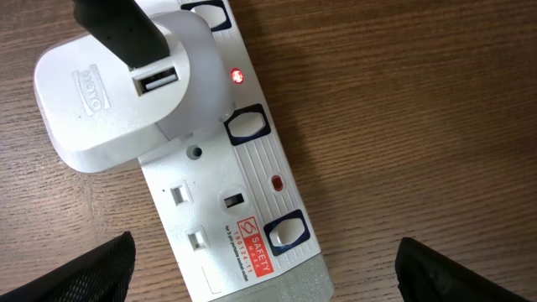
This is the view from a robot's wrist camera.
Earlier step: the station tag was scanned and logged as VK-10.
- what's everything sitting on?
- It's all on a brown wood-grain surface.
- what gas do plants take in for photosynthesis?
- carbon dioxide
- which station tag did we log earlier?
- The station tag logged was VK-10.
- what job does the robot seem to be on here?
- plugging in or unplugging a charger
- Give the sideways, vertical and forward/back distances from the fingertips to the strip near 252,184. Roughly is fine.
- left by 0.01 m, up by 0.00 m and forward by 0.03 m
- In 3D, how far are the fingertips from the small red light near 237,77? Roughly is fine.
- 0.07 m
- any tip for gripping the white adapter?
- hold its body, pull straight, don't yank the cable
